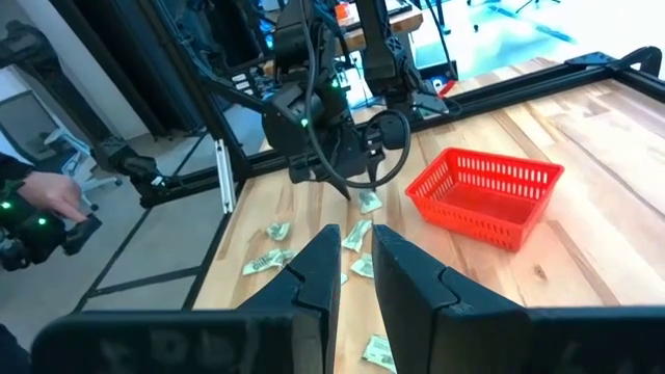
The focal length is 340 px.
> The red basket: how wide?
15 cm
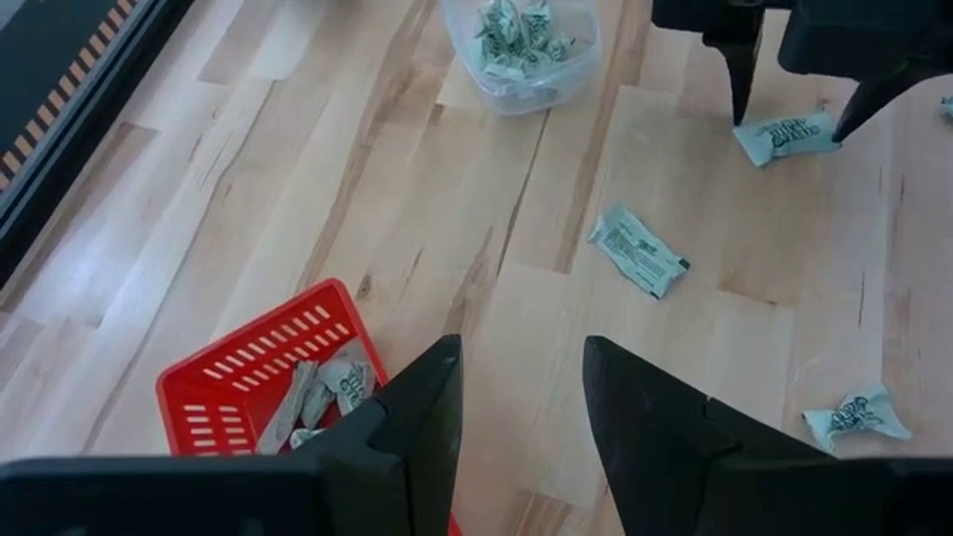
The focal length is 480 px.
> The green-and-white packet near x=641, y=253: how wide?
3 cm
